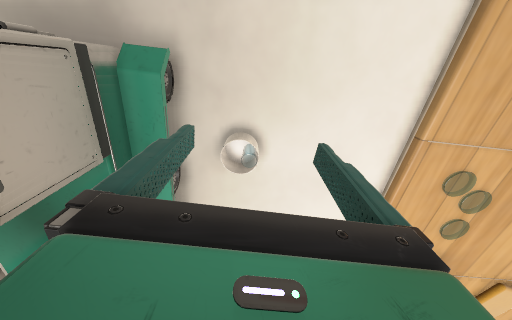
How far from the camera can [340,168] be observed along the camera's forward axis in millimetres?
155

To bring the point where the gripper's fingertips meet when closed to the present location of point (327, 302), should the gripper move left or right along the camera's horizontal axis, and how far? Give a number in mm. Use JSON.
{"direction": "right", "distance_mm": 18}

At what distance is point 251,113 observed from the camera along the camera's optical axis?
1.866ft

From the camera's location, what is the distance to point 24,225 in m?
0.470

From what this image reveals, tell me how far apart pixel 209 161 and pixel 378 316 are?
0.618 meters

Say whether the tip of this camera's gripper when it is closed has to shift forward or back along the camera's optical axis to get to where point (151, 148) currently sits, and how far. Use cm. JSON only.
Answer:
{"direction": "back", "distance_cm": 7.0}

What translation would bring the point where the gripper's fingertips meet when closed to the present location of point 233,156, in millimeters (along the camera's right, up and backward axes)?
(-72, -5, -416)

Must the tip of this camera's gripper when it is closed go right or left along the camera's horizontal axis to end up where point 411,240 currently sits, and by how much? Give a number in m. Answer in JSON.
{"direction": "right", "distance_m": 0.061}

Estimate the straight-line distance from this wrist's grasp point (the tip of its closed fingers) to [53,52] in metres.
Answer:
0.289

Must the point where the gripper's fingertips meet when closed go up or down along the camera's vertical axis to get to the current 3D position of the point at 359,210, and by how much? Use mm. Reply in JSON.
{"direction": "down", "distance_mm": 48}

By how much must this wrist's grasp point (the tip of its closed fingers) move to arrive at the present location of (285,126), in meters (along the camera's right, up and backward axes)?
(0.088, 0.084, -0.378)

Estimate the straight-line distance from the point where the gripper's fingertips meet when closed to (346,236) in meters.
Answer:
0.146

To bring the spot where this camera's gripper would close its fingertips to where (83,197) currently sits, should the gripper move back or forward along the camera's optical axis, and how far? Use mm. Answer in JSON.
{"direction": "back", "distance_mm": 123}

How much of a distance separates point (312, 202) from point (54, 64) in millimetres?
708

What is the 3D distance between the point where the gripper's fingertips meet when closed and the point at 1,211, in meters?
0.286

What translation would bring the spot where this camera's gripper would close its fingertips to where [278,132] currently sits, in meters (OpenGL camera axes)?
(0.068, 0.067, -0.386)

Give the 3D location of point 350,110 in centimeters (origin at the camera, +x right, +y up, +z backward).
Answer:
(27.1, 14.2, -56.3)

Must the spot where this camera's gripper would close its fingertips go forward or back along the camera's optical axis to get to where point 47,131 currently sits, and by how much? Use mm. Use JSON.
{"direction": "forward", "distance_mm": 45}

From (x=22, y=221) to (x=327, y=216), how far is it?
0.870 m

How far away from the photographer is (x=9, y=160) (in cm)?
21.5
